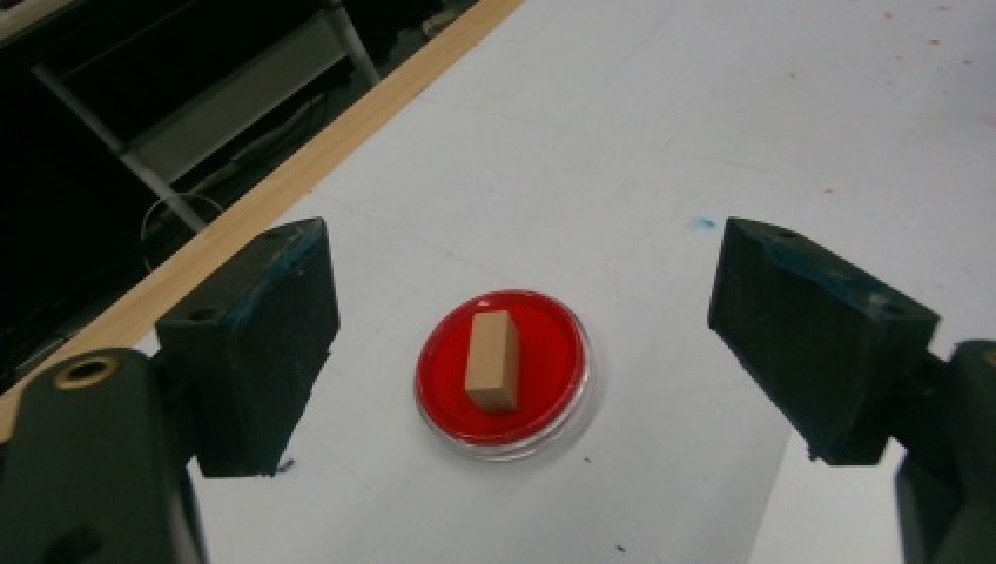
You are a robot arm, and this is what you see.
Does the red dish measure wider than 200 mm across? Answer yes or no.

No.

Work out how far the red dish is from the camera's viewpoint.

216 mm.

